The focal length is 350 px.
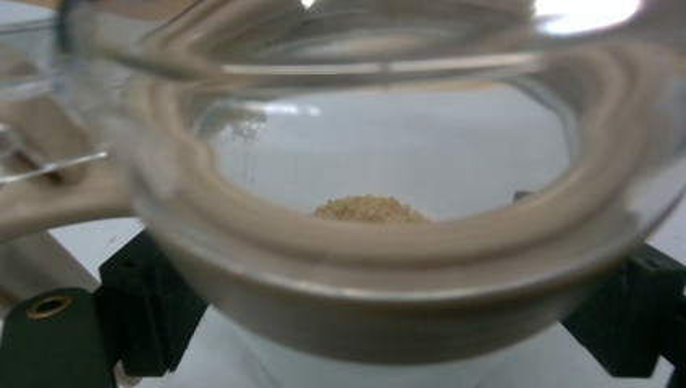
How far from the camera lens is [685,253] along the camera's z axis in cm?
12.5

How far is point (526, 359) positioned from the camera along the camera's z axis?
10.8 cm

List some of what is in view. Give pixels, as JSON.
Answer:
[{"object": "jar", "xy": [381, 267]}]

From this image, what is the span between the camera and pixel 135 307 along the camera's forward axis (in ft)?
0.21

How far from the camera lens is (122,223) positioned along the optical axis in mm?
158

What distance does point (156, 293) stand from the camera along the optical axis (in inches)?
2.61

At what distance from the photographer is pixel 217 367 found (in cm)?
11.5

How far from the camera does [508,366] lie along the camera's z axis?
0.351ft
